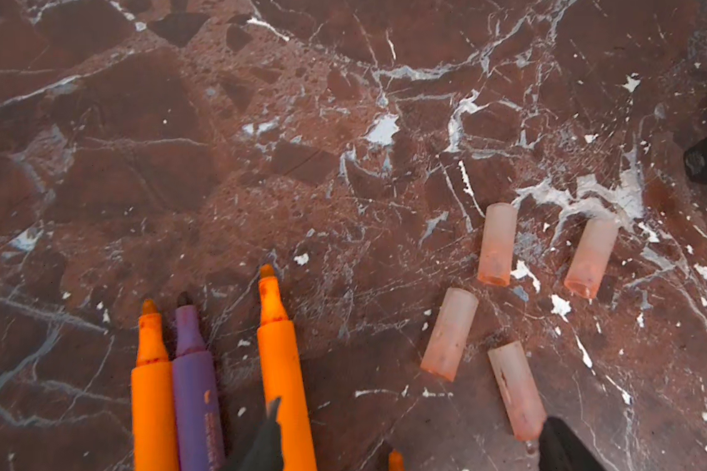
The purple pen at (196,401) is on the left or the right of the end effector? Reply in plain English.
Confirmed: left.
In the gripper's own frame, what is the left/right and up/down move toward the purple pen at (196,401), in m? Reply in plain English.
Move the gripper 0.082 meters to the left and 0.051 meters down.
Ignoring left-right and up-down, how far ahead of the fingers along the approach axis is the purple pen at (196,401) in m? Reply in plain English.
Roughly 0.054 meters.
